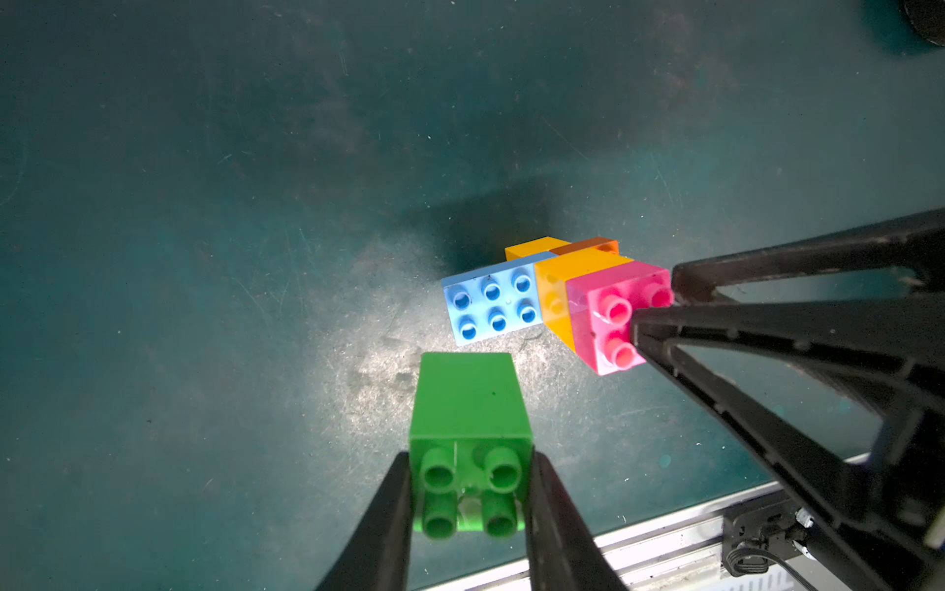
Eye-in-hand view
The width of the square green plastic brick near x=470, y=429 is 0.031 metres.
